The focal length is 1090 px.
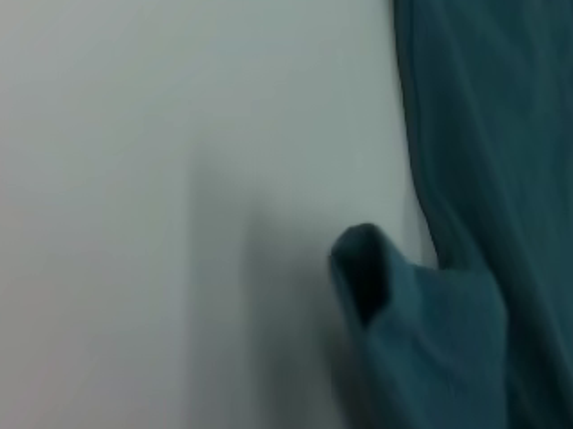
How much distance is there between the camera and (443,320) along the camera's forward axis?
0.260 m

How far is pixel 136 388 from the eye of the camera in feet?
0.622

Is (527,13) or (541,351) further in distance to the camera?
(527,13)

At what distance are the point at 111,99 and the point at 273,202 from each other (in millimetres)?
46

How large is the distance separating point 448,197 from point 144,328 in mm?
123

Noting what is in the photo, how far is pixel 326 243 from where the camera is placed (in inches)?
9.81

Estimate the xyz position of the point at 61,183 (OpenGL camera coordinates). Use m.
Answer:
(-0.039, 0.006, -0.193)

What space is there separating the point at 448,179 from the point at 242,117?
0.261ft

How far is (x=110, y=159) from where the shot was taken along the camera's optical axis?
204mm

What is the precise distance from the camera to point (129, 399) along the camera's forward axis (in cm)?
18.8

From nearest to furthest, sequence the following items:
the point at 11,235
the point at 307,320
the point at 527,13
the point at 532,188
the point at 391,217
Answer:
the point at 11,235
the point at 307,320
the point at 391,217
the point at 532,188
the point at 527,13

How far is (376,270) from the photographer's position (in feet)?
0.819

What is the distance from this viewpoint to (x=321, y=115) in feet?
0.875

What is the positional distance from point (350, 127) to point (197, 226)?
72mm

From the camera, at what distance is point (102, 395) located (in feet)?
0.602

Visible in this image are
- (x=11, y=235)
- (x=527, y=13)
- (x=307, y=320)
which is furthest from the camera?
(x=527, y=13)

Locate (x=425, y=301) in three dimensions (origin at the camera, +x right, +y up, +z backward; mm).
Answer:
(33, -20, -256)

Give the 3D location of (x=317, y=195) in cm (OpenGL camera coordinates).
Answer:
(0.7, 0.4, -25.3)

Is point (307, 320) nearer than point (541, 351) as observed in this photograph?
Yes

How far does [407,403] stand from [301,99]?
0.076m

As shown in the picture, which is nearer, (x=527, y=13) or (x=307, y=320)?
(x=307, y=320)

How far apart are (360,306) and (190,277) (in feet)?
0.165

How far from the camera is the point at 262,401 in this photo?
21.4cm
